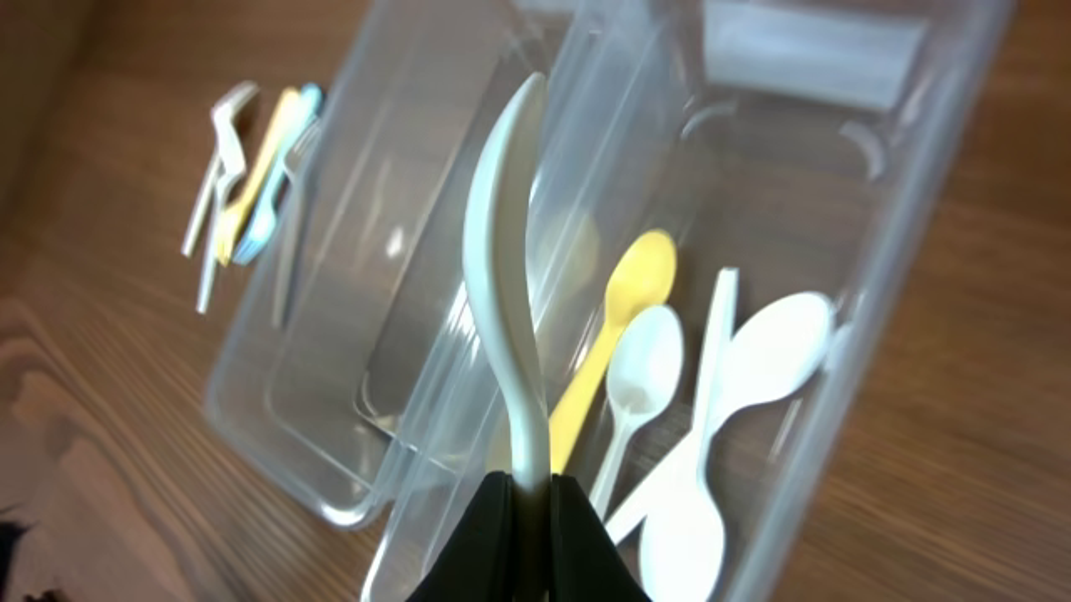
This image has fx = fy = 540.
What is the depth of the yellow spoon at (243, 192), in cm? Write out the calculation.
Physical size ≈ 15.6 cm
Opposite edges: (215, 258), (290, 88)
Size in pixels = √((290 - 215)² + (258 - 88)²) = 186 px
Depth = focal length × physical size / size in pixels = 540 × 15.6 / 186 = 45.3 cm
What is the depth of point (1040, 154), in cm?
23.7
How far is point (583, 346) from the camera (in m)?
0.303
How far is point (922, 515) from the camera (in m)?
0.227
